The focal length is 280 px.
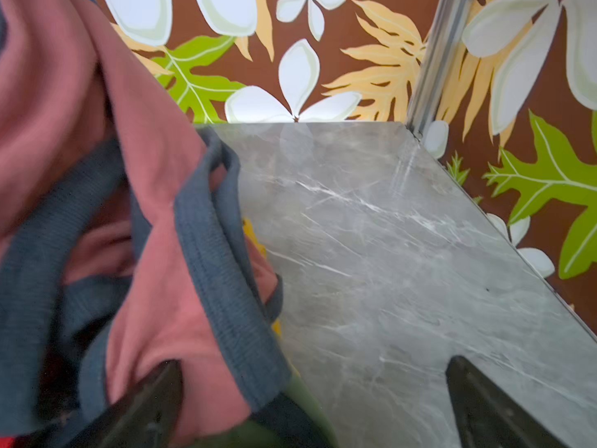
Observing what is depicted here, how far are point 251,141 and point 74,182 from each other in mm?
307

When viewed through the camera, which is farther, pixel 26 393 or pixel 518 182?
pixel 518 182

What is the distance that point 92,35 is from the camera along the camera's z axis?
11.7cm

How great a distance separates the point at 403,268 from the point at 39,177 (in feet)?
0.79

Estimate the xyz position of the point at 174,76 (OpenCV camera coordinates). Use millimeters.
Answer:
(-183, -205, 413)

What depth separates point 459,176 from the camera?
0.43 metres

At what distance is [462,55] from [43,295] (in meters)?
0.52

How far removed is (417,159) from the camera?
1.250 ft

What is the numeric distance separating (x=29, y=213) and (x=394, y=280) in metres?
0.23

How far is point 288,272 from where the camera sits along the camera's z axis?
0.24 m

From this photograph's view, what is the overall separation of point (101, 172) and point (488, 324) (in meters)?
0.27

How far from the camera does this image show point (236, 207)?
0.389 feet

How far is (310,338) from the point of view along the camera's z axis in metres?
0.20

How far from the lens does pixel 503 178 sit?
34.5cm

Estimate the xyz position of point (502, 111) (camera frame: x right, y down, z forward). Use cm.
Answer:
(26.3, -13.5, 33.7)

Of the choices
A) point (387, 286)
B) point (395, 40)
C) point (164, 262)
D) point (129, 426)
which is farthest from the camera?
point (395, 40)

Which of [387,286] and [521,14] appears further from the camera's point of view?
[521,14]

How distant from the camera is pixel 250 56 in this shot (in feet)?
1.34

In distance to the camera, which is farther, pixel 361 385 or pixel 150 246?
pixel 361 385

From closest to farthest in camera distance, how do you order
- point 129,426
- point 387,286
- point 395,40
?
point 129,426
point 387,286
point 395,40

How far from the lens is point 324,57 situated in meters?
0.42

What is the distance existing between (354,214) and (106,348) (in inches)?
9.59

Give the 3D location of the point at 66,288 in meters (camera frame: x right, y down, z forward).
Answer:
(-0.080, 0.020, 0.100)
